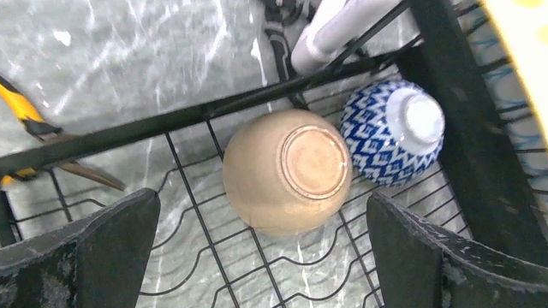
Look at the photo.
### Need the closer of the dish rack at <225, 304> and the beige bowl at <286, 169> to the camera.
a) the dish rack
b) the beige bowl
b

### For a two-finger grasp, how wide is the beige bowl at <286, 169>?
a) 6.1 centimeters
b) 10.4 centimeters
b

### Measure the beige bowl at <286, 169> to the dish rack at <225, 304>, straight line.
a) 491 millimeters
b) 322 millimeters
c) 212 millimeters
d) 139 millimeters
d

